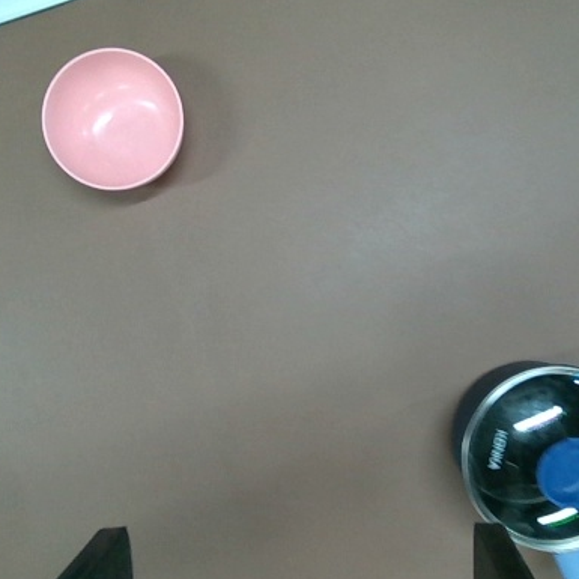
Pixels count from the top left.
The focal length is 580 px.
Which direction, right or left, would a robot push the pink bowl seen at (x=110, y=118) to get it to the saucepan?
right

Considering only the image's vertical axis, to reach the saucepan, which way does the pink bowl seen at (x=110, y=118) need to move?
down

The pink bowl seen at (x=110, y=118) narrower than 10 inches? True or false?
True

